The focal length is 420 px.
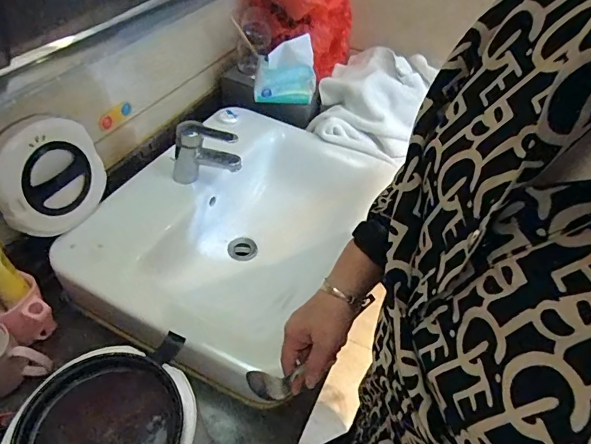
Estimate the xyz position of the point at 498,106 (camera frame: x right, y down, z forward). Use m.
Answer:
(0.107, -0.061, 0.224)

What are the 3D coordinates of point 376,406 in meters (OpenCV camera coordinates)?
(0.084, 0.191, 0.439)

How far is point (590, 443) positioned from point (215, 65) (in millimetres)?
970

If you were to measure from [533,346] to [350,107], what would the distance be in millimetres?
861

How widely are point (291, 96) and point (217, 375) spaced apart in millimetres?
596

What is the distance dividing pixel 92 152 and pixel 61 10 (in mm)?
207

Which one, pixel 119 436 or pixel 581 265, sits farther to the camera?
pixel 119 436

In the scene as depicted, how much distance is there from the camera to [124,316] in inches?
24.55

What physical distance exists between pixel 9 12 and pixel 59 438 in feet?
1.565

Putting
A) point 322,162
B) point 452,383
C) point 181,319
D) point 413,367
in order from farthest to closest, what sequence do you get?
1. point 322,162
2. point 181,319
3. point 413,367
4. point 452,383

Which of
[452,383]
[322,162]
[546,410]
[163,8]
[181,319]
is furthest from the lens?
[322,162]

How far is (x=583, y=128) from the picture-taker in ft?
0.548

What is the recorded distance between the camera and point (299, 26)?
94.0 centimetres

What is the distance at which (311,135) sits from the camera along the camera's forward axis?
910 mm

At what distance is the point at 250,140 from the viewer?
2.913 ft

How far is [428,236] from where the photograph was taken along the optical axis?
26.2 centimetres

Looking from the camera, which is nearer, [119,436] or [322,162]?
[119,436]

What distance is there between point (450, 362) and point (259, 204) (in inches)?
27.00

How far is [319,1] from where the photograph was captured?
3.099ft

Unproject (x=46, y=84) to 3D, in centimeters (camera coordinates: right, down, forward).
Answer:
(-34.2, -18.9, 58.4)

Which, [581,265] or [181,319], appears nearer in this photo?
[581,265]

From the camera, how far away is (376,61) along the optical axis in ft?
3.136

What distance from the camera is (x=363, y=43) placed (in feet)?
3.463
